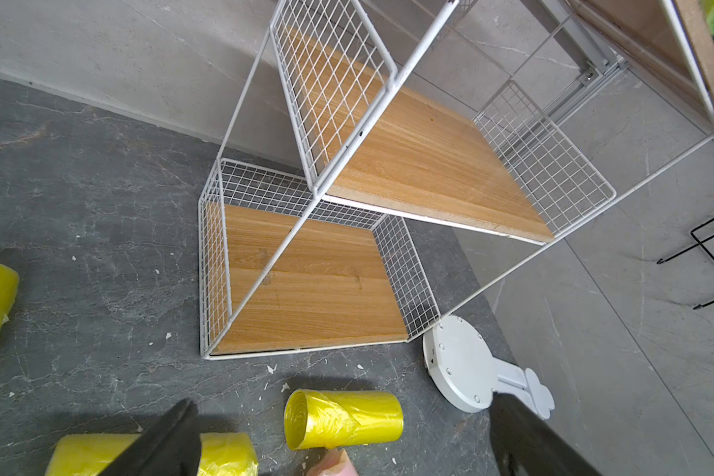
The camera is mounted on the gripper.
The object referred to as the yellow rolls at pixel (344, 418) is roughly 132 mm long.
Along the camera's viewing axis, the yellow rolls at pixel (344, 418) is 330 mm out.
